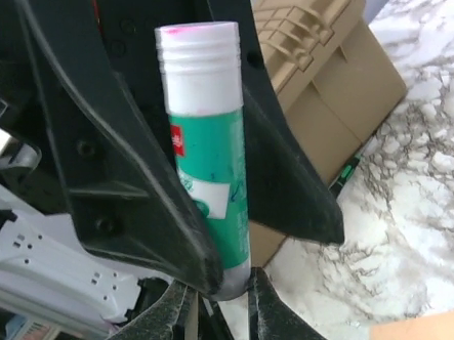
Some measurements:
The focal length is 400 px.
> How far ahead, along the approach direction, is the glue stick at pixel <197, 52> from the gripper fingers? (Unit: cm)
1.3
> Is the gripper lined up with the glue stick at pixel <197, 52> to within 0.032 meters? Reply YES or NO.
NO
